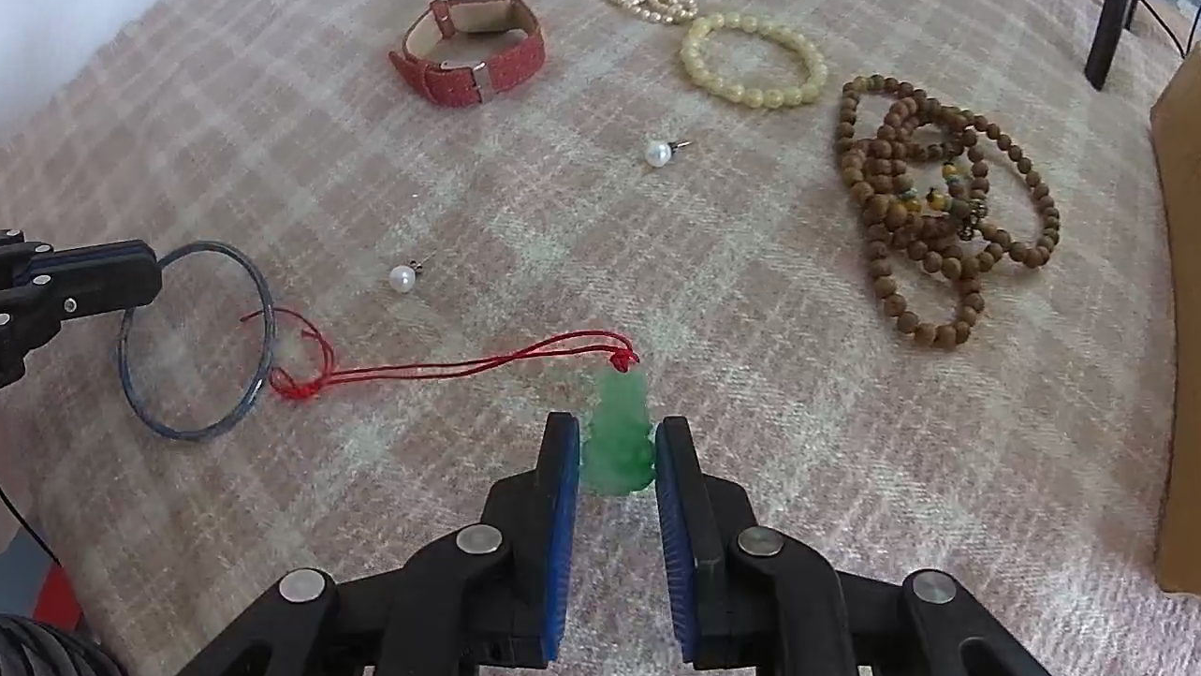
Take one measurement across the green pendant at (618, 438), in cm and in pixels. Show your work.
Actual span: about 2.8 cm
Endpoints: (618, 372), (618, 494)
Apparent span = 494 - 372 = 122 px
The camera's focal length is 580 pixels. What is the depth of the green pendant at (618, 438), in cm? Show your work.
Depth = focal length * actual span / apparent span = 580 * 2.8 / 122 = 13.3 cm
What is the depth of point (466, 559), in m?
0.074
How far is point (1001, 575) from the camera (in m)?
0.114
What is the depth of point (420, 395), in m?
0.155
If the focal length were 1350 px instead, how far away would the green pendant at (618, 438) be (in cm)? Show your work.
Depth = focal length * actual span / apparent span = 1350 * 2.8 / 122 = 31.0 cm
